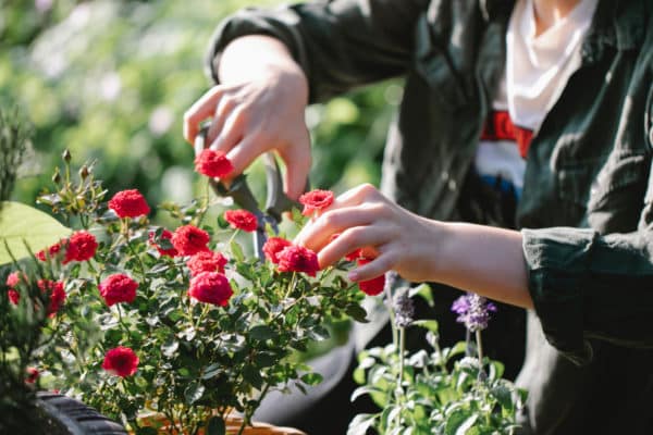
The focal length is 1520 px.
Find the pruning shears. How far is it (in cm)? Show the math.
Position in the image: (248, 198)
Opposite edges: (200, 128), (278, 232)
Size in pixels = sqrt((278 - 200)^2 + (232 - 128)^2) = 130 px
Physical size ≈ 12.5 cm
Distance from the camera = focal length * physical size / size in pixels = 1520 * 12.5 / 130 = 146.2 cm
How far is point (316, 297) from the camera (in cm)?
130.7
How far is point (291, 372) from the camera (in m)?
1.355
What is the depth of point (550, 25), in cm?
163.4
